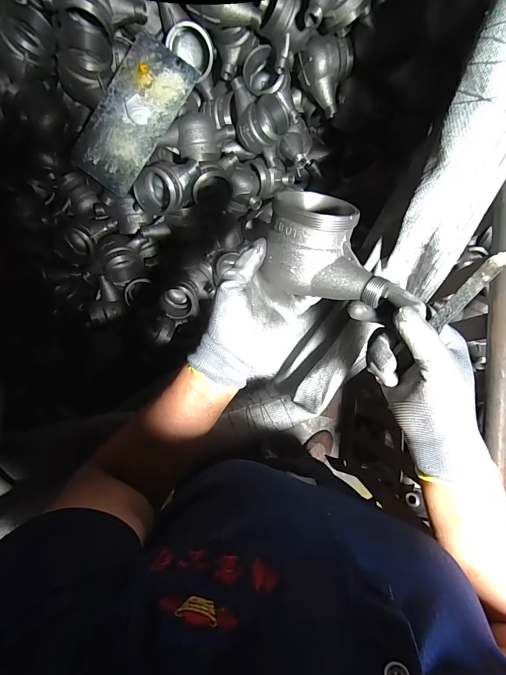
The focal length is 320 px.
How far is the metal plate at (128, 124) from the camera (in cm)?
56.4
